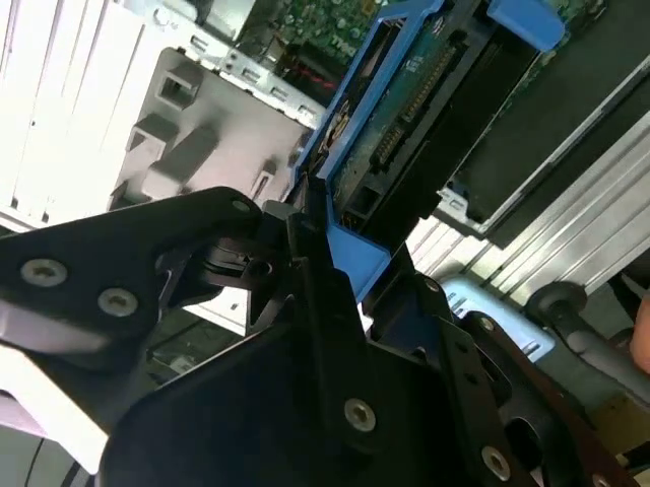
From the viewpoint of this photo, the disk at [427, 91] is 0.113m away.
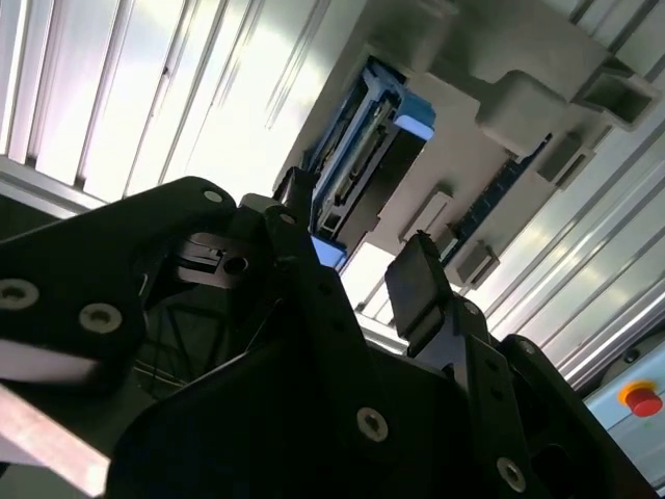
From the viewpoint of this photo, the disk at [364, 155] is 0.182m away.
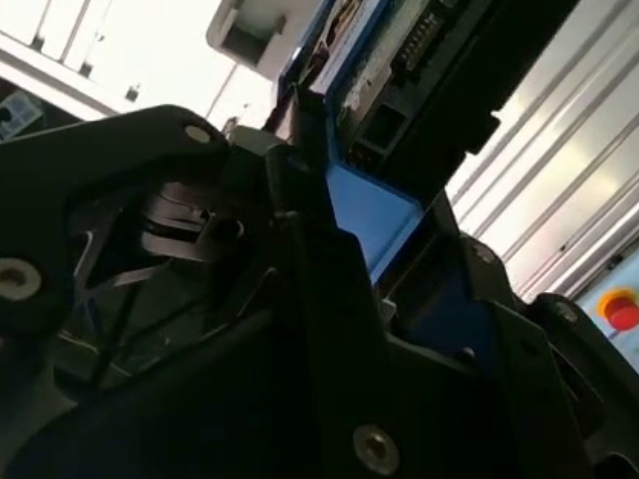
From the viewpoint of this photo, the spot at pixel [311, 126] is 0.134m away.
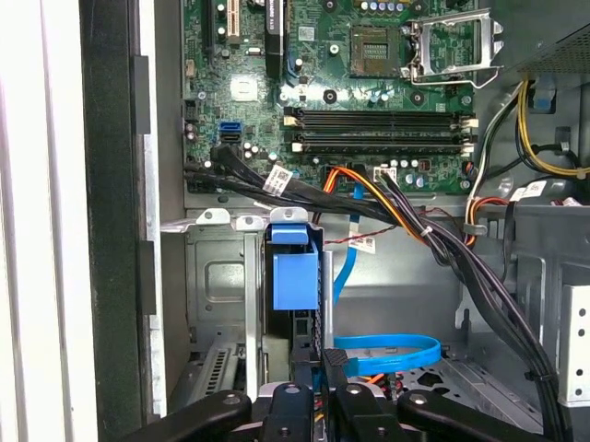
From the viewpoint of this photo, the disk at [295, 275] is 0.169m away.
